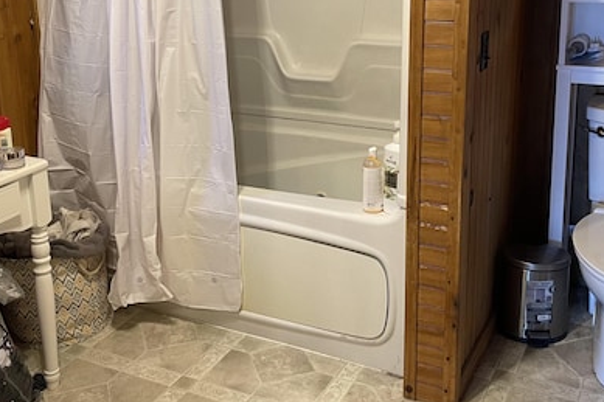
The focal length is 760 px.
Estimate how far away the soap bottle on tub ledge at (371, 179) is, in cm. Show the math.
Opposite edges: (373, 146), (373, 213)
Actual size ≈ 21.0 cm
Size in the image = 213 - 146 = 67 px
Depth = focal length × actual size / size in the image = 760 × 21.0 / 67 = 238.2 cm
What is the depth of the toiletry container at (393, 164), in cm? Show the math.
Opposite edges: (395, 131), (395, 197)
Actual size ≈ 20.8 cm
Size in the image = 197 - 131 = 66 px
Depth = focal length × actual size / size in the image = 760 × 20.8 / 66 = 239.5 cm
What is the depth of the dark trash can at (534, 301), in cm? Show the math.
Opposite edges: (534, 244), (534, 345)
Actual size ≈ 34.8 cm
Size in the image = 345 - 244 = 101 px
Depth = focal length × actual size / size in the image = 760 × 34.8 / 101 = 261.9 cm
